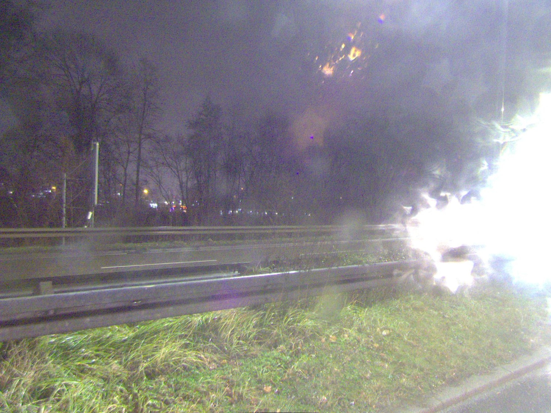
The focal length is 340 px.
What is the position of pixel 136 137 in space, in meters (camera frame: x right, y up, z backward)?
(-14.47, 6.95, -35.65)

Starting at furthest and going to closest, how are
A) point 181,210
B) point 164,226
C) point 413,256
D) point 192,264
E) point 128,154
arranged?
point 128,154, point 181,210, point 164,226, point 192,264, point 413,256

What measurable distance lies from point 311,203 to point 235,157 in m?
16.2

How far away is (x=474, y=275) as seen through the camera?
5.73 meters

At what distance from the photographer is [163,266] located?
808cm

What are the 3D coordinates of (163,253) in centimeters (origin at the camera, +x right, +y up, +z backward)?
(-365, -146, -1111)

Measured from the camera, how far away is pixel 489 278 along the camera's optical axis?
5.93 meters

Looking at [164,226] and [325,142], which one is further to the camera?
[325,142]

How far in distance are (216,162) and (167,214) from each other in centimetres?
2411

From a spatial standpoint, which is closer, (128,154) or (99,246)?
(99,246)

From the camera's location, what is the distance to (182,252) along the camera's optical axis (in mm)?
11067

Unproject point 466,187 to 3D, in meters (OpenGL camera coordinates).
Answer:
(19.51, 1.83, -34.26)

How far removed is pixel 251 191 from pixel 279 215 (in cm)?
288

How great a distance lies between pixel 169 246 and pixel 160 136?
105 feet

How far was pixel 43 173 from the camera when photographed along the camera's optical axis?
1451cm

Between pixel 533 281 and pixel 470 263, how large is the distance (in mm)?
1751

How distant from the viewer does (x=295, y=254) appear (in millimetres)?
4092

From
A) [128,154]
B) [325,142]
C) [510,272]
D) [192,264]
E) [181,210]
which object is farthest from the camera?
[325,142]

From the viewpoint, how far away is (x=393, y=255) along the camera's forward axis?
15.5 ft

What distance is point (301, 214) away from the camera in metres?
22.7

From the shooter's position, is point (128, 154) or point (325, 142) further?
point (325, 142)

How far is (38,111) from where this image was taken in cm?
2134

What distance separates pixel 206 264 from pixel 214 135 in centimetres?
3347
